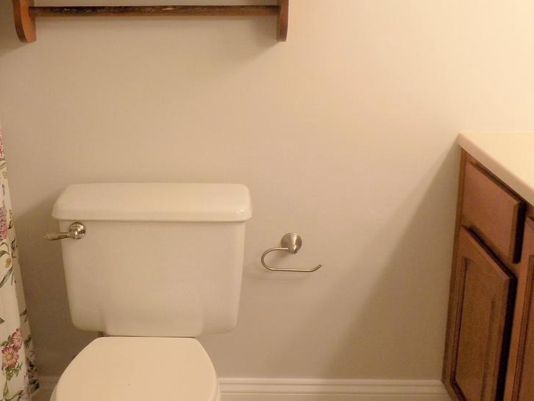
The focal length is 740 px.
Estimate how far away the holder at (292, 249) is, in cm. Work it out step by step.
Edges: (260, 264), (322, 265)
Actual size ≈ 16.5 cm
Size in the image = √((322 − 260)² + (265 − 264)²) = 62 px
Depth = focal length × actual size / size in the image = 740 × 16.5 / 62 = 196.9 cm
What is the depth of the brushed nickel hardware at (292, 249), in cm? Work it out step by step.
Edges: (260, 264), (322, 264)
Actual size ≈ 16.5 cm
Size in the image = 322 − 260 = 62 px
Depth = focal length × actual size / size in the image = 740 × 16.5 / 62 = 196.9 cm
